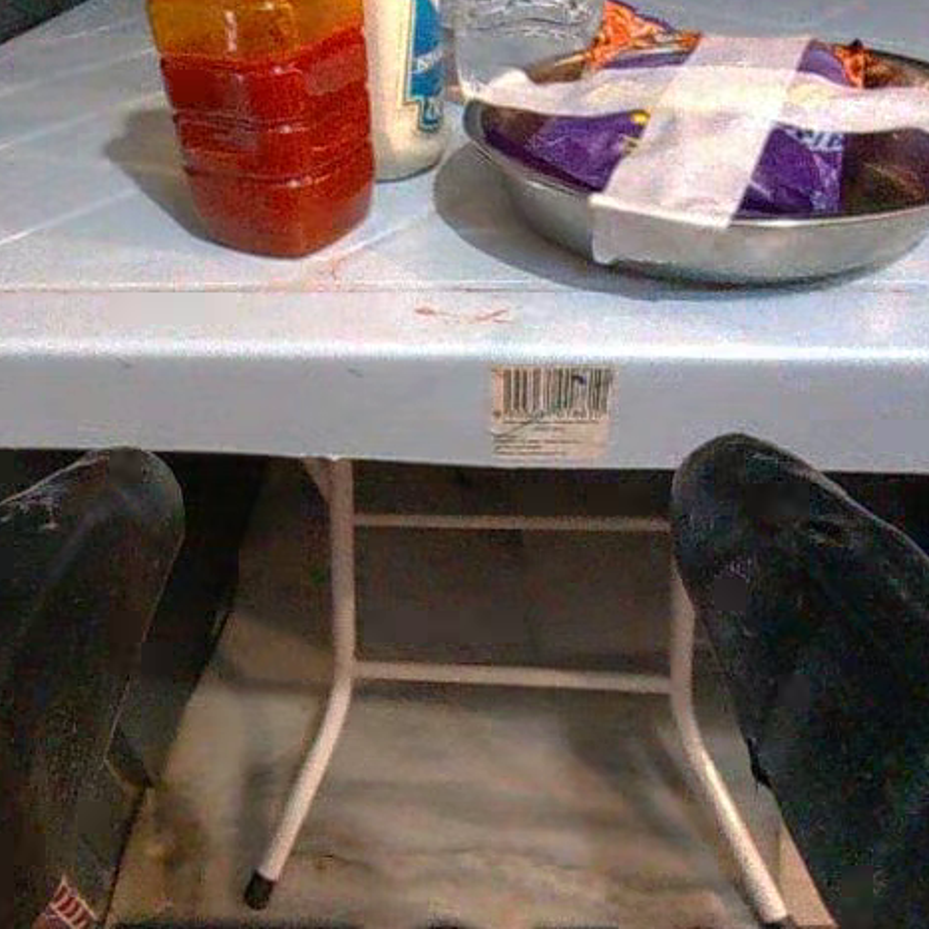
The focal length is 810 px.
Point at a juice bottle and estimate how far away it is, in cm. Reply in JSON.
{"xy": [265, 62], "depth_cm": 22.7}
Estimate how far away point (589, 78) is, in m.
0.294
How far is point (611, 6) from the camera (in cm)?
32.8
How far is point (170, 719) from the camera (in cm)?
91.7
